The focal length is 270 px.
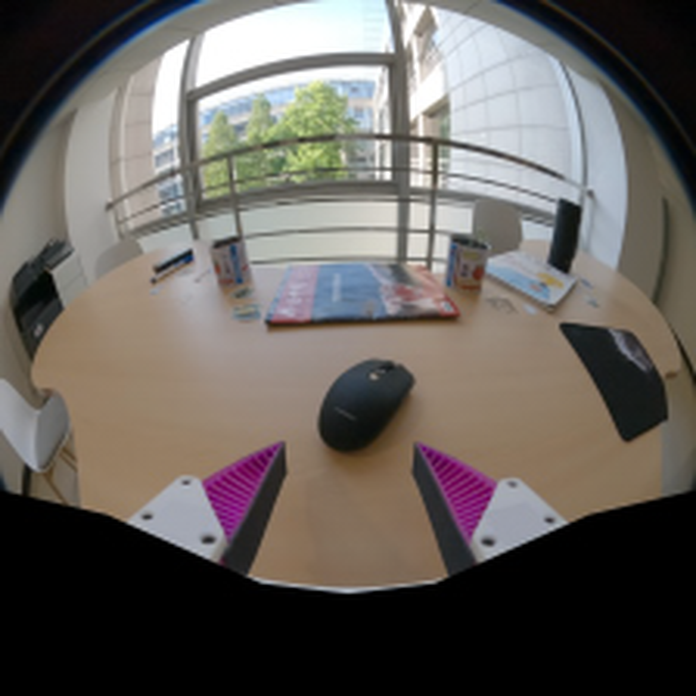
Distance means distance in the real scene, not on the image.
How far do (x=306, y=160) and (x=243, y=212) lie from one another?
1.840ft

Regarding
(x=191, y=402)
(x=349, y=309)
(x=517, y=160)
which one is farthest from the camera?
(x=517, y=160)

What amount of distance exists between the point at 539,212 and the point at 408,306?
6.428ft

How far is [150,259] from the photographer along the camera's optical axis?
76.3 cm

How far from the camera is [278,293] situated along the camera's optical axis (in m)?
0.435

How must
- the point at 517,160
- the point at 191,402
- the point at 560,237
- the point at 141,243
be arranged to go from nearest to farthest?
the point at 191,402
the point at 560,237
the point at 517,160
the point at 141,243

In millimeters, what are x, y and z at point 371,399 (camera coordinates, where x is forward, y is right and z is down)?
(223, 19, 43)

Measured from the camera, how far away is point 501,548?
0.181ft

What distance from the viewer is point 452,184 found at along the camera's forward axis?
4.742 ft

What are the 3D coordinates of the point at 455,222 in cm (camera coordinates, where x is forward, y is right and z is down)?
(158.9, 71.6, -83.8)

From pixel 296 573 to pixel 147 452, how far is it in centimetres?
19.4

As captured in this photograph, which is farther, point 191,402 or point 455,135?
point 455,135

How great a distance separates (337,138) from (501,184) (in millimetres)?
1113

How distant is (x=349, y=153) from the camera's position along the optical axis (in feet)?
4.504

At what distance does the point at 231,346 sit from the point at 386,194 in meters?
1.616

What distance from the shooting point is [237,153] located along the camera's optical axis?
4.298 feet

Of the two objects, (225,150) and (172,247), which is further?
(225,150)

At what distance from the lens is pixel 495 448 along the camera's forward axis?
21.0cm

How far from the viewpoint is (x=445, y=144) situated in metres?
1.218

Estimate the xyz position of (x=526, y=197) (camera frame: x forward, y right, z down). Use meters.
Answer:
(1.415, 1.295, -1.088)

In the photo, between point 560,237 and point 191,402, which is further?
point 560,237

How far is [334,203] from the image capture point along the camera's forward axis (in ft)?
5.183

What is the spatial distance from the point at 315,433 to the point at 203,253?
0.706 m
